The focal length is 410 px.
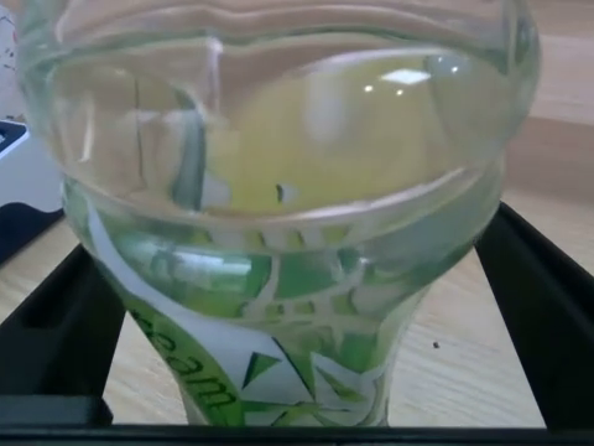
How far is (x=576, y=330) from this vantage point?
81mm

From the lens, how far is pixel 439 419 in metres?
0.185

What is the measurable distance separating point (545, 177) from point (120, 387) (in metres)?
0.319

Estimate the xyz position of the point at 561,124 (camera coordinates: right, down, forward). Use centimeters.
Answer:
(23.4, -8.7, 37.0)

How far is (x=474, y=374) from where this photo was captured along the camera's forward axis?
20.0 centimetres

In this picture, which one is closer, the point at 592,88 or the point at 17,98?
the point at 592,88

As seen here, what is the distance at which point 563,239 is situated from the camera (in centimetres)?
26.3

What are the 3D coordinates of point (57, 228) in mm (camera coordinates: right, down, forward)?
(-183, 4, 304)

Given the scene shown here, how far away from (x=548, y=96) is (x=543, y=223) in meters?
0.158

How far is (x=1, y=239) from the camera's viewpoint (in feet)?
0.881

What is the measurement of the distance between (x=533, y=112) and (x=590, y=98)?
0.137 ft

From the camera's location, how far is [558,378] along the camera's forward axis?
85 mm

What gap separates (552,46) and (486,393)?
299mm

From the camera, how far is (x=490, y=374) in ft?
0.653

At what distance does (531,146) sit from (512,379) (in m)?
0.222

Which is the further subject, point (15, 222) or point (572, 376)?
point (15, 222)

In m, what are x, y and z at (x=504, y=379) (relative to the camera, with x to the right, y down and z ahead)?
(0.098, 0.074, 0.197)

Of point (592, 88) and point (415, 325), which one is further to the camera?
point (592, 88)

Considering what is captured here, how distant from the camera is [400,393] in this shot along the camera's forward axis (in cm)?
19.5

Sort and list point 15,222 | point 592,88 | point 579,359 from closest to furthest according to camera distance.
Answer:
point 579,359 < point 15,222 < point 592,88

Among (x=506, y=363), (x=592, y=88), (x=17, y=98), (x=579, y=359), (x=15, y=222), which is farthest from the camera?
(x=17, y=98)

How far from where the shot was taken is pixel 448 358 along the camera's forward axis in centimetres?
20.6

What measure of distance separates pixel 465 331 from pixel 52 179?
29.5cm
